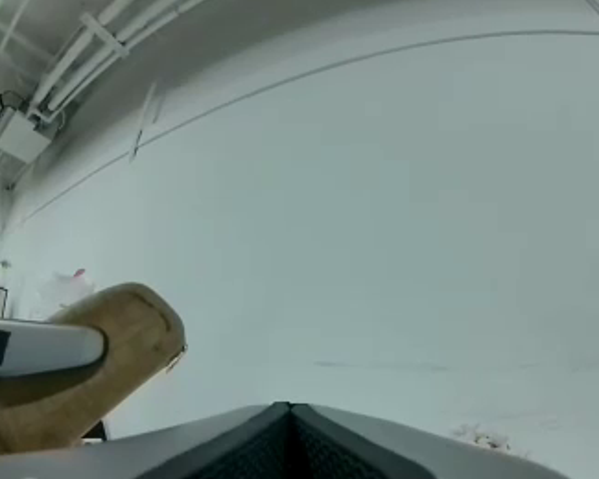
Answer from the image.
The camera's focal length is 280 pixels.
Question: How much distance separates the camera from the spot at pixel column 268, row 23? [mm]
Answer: Approx. 1418mm

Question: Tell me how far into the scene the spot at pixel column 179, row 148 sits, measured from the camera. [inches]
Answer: Approx. 49.1in

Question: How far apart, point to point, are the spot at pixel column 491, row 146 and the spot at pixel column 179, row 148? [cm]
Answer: Approx. 123.6cm

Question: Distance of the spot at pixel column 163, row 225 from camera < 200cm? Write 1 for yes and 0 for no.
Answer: 1

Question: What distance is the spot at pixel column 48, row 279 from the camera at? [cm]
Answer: Approx. 105.6cm

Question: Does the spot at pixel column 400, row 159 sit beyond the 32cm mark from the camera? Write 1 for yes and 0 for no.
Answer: 1

